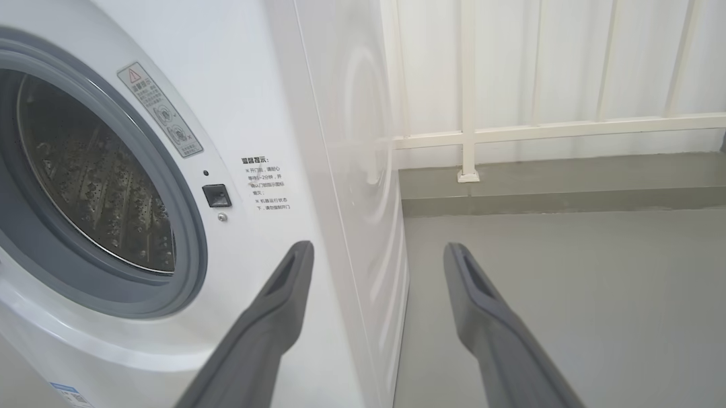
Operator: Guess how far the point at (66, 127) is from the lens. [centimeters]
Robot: 48.4 centimeters
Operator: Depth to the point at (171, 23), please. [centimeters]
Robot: 21.0 centimeters
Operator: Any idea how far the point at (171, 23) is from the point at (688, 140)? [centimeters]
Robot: 134.9 centimeters
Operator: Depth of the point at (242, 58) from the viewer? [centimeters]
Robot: 21.1 centimeters
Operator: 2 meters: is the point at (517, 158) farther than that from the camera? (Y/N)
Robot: N
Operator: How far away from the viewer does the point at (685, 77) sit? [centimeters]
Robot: 83.6 centimeters
